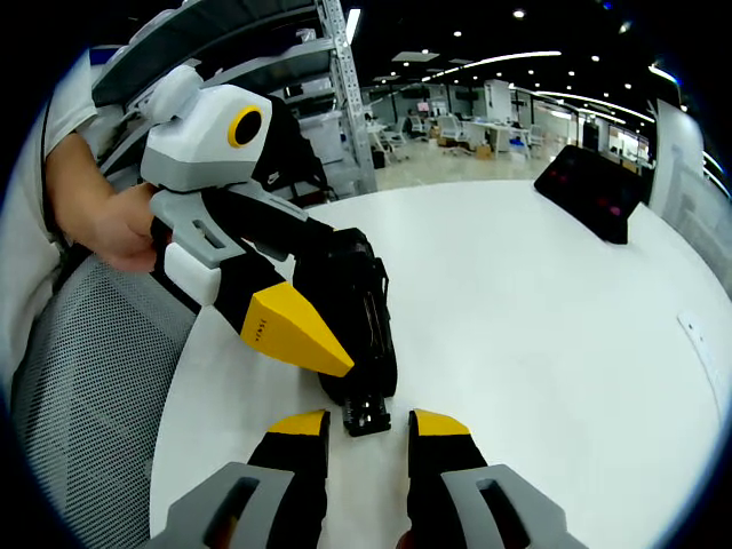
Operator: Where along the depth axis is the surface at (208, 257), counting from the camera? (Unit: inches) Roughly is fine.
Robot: 3 in
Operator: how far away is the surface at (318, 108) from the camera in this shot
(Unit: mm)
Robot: 1762 mm
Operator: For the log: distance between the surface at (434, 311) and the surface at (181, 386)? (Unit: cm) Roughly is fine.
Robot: 25 cm
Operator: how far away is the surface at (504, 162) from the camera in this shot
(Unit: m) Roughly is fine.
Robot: 3.02 m
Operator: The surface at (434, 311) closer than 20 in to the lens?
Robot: yes
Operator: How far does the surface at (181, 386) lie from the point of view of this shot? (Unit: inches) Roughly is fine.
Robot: 7 in
